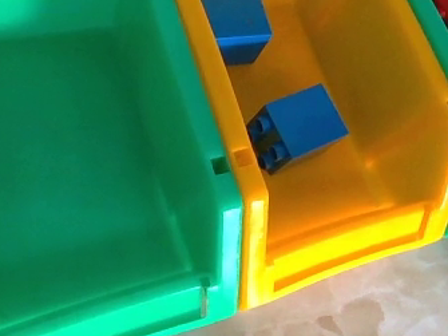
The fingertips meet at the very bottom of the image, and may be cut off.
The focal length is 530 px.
> Figure out whether the orange bin at pixel (392, 78) lies left or right of the hand.
right
> Tell me whether the jaws would still fall short of the orange bin at pixel (392, 78) once pushed 10 cm along their axis. (Y/N)
Y
> Tell me the along-axis distance from the gripper's tips to the empty green bin at pixel (44, 145).
approximately 16.6 cm
> teleop check: sideways distance from claw to the empty green bin at pixel (44, 145)?
9.2 cm left
